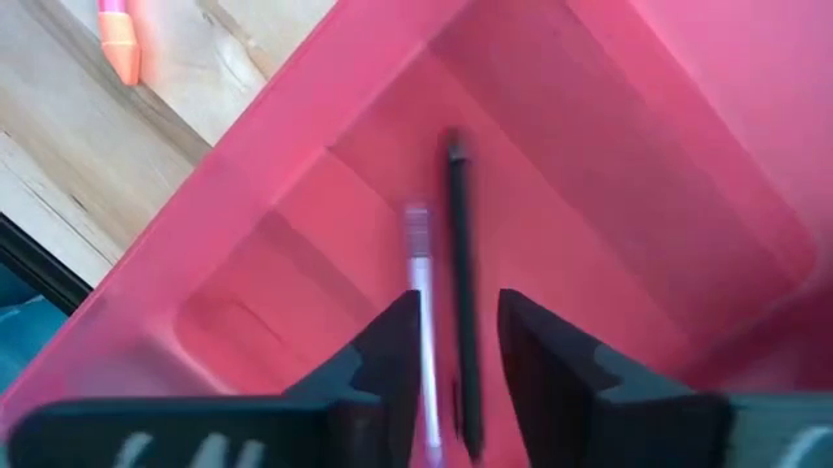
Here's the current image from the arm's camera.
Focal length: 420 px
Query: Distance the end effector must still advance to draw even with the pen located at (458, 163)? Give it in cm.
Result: ~6.6 cm.
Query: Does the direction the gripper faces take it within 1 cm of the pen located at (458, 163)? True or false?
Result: False.
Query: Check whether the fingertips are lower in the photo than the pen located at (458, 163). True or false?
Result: True.
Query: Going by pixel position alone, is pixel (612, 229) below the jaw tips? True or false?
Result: False.
